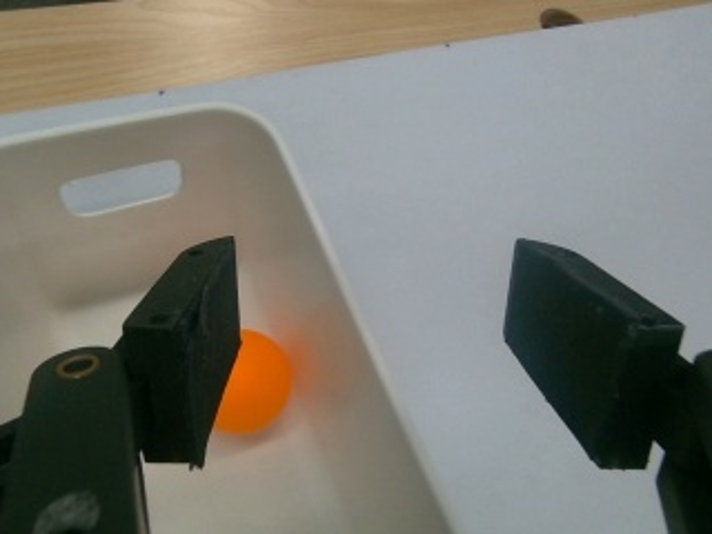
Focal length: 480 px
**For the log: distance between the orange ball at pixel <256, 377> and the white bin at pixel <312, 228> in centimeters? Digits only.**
8.4

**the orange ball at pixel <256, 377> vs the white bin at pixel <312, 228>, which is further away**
orange ball

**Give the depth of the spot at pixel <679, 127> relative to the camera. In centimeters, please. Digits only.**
37.5

